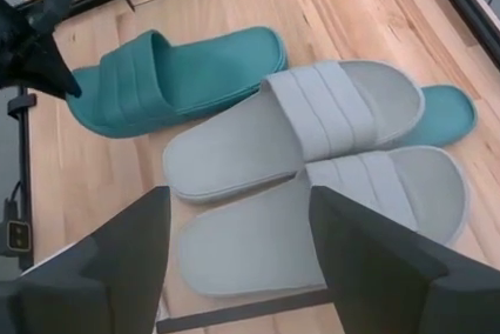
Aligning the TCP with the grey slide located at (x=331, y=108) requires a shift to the right.
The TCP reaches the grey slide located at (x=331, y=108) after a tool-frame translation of 97 mm right, 42 mm down and 226 mm forward.
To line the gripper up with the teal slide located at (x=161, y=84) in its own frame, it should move 65 mm left and 44 mm down.
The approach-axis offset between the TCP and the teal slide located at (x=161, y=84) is 325 mm.
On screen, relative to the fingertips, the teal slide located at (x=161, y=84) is higher.
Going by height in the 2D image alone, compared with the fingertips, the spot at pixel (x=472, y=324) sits lower.
